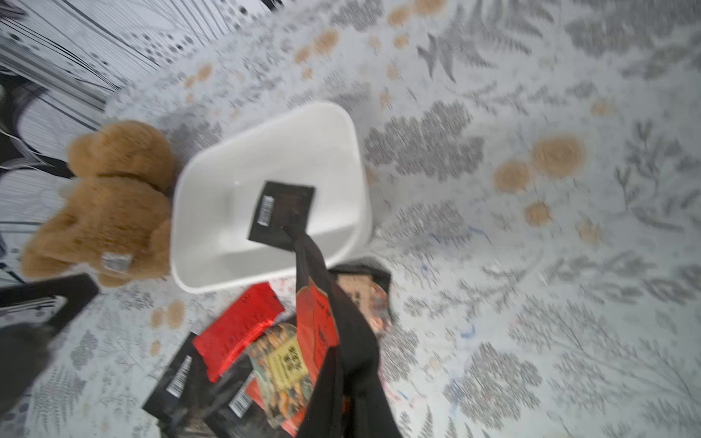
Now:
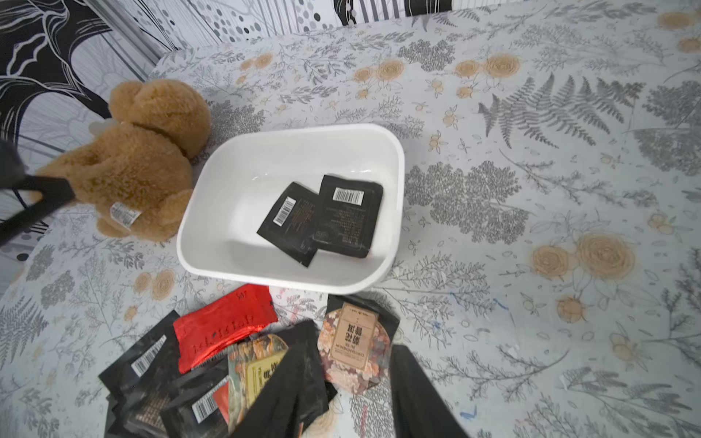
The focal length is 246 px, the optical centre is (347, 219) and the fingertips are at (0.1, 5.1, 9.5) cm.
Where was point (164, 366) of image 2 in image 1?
[196, 381]
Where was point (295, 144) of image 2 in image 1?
[254, 145]
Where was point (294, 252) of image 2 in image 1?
[285, 244]
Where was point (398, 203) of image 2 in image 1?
[358, 169]
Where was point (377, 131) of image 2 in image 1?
[324, 107]
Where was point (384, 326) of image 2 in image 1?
[378, 283]
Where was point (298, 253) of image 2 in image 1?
[289, 244]
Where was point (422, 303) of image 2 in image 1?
[407, 252]
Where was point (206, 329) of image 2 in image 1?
[223, 338]
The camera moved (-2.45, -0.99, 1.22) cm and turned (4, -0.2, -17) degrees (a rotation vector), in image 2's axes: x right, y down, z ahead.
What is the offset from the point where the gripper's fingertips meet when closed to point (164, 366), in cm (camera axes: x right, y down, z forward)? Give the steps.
Match in image 1: (196, 381)
Lens distortion: small, but non-square pixels can throw off triangulation
Depth ≈ 25.3 cm
Right of the camera ≈ -18.9 cm
Down from the camera ≈ 14.2 cm
From the fingertips = (right, down, depth) − fingertips = (-18.9, 14.2, 25.3) − (0.1, 5.1, 9.5) = (-19.0, 9.1, 15.8) cm
Between the fingers? no
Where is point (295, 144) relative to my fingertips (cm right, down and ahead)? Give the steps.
Match in image 1: (254, 145)
Lens distortion: small, but non-square pixels can throw off triangulation
Depth ≈ 29.7 cm
Right of the camera ≈ -6.3 cm
Down from the camera ≈ -8.4 cm
From the fingertips = (right, down, depth) − fingertips = (-6.3, -8.4, 29.7) − (0.1, 5.1, 9.5) = (-6.4, -13.5, 20.2) cm
Between the fingers? no
